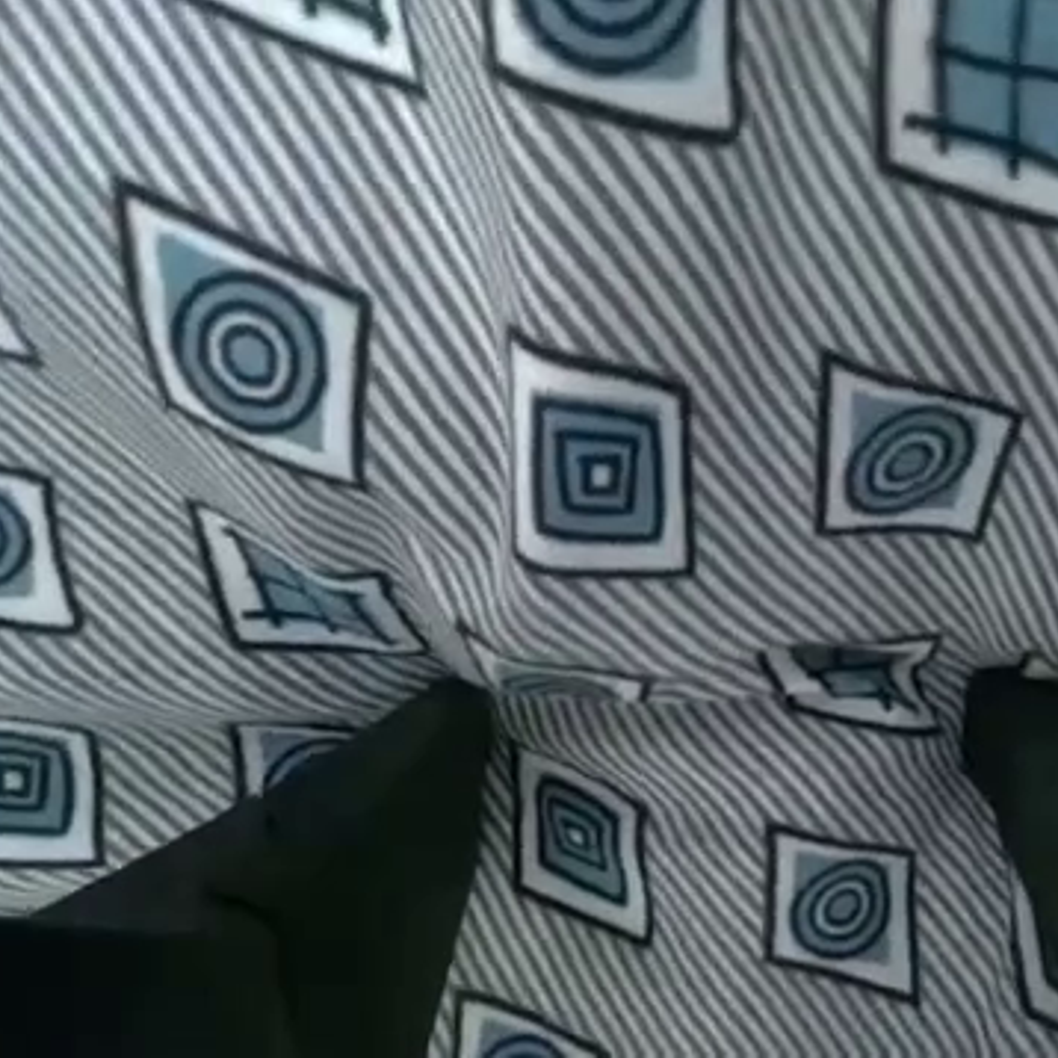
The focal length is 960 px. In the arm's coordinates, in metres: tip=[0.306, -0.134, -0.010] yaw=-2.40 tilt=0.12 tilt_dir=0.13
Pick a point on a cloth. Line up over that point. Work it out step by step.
Cloth: at (690, 362)
Going straight down, the gripper lands at: (737, 703)
Offset right in the image ~ -0.005 m
Offset up in the image ~ 0.040 m
Image right, in the arm's axes = (cos(yaw), sin(yaw)) = (cos(-2.40), sin(-2.40)) = (-0.737, -0.675)
Image up, in the arm's axes = (-sin(yaw), cos(yaw)) = (0.675, -0.737)
Move = offset right * image right + offset up * image up = -0.005 * (-0.737, -0.675) + 0.040 * (0.675, -0.737) = (0.031, -0.026) m
New position = tip + move = (0.306, -0.134) + (0.031, -0.026) = (0.337, -0.160) m
Distance to move = sqrt(0.031**2 + (-0.026)**2) = 0.040 m
Lined up before the move (within 0.02 m)? 0.040 >= 0.02, so no
